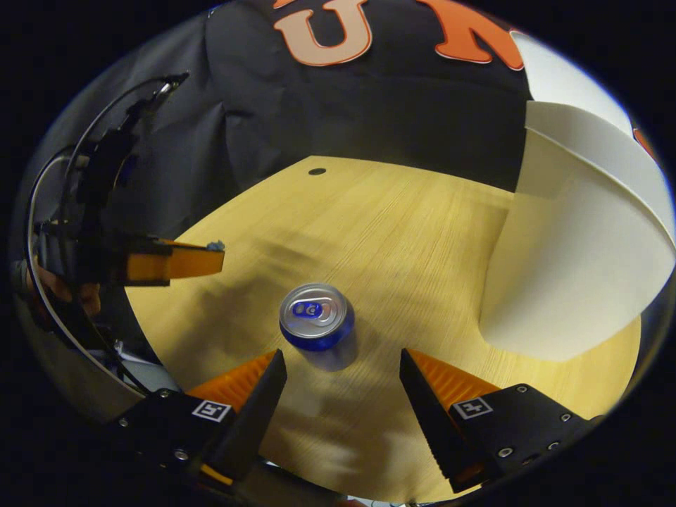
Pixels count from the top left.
**Question:** What's the distance to the spot at pixel 250,144 from the camera position? Use cm. Tell me briefly.
**Answer:** Close to 68.8 cm.

**Question:** How far back from the lens is the spot at pixel 401,299? Use cm. Tell me briefly.
**Answer:** 30.0 cm from the camera.

**Question:** Which of the spot at pixel 395,342 and the spot at pixel 437,122 is at the front, depth-wise? Answer in a sentence.
**Answer:** That would be the spot at pixel 395,342.

**Question:** Note to self: check how much farther the spot at pixel 189,155 is from the camera than the spot at pixel 415,124. Use cm. Tell me briefly.
**Answer:** 20.6 cm farther.

**Question:** What is the depth value of the spot at pixel 439,308? Use cm. Tell me briefly.
**Answer:** 27.9 cm, roughly.

**Question:** Tell me the distance between the spot at pixel 189,155 and the spot at pixel 439,308. Use cm. Tell me briefly.
**Answer:** Straight line: 101.9 cm.

